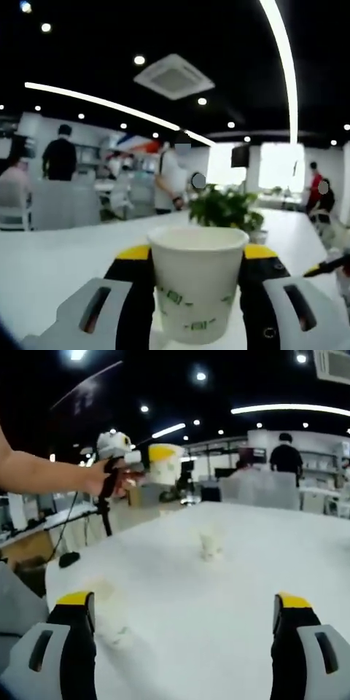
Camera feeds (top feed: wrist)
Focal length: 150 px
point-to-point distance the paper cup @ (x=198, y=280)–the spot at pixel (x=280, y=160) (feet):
18.1
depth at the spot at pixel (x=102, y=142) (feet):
15.4
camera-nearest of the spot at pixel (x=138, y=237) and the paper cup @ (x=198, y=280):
paper cup @ (x=198, y=280)
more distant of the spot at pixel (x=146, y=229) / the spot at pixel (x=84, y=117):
spot at pixel (x=84, y=117)
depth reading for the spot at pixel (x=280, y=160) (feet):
14.1
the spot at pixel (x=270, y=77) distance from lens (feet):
6.0
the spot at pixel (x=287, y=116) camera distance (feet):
9.6
